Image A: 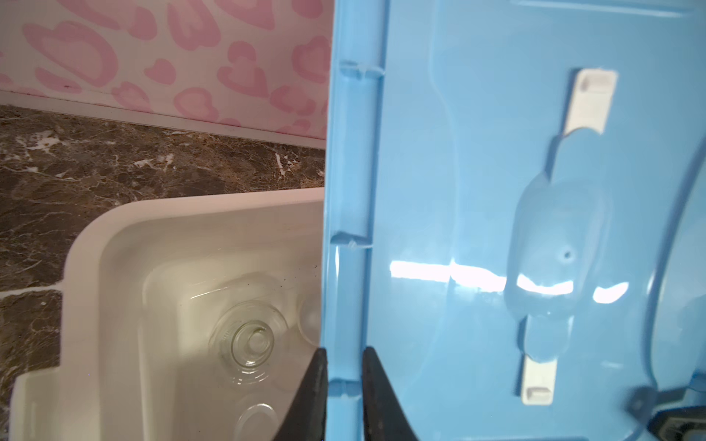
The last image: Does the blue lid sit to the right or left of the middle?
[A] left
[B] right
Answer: B
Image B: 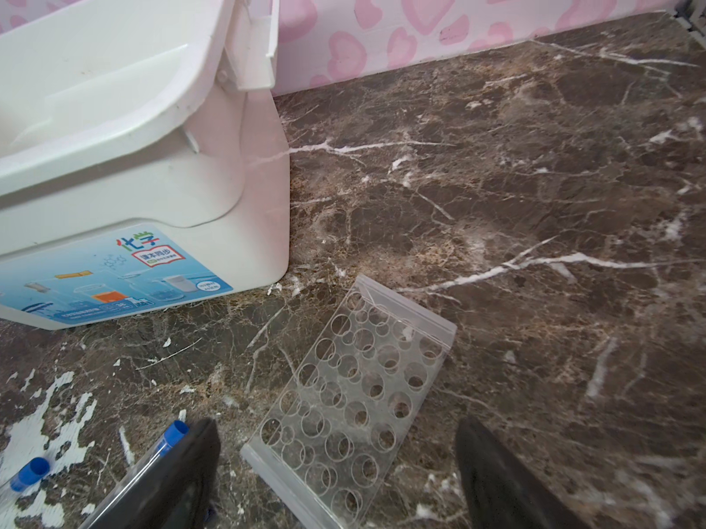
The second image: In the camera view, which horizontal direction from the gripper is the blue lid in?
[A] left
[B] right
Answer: A
